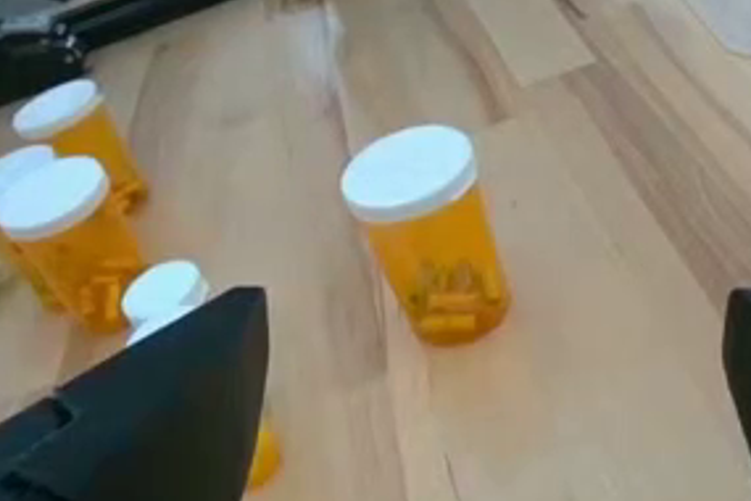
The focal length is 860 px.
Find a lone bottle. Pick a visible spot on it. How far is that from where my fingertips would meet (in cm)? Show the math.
Where the fingertips would meet: pixel (513, 319), depth ~ 10.9 cm
Lone bottle: pixel (430, 233), depth ~ 27.4 cm
Forward = object depth - fingertip depth = 27.4 - 10.9 = 16.5 cm
Right of the fingertips ~ -1.0 cm
Down from the fingertips ~ 0.1 cm
Total distance = sqrt(forward**2 + right**2 + down**2) = sqrt(16.5**2 + (-1.0)**2 + 0.1**2) = 16.5 cm
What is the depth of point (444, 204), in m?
0.269
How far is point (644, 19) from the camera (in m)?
0.455
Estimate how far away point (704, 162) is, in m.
0.340
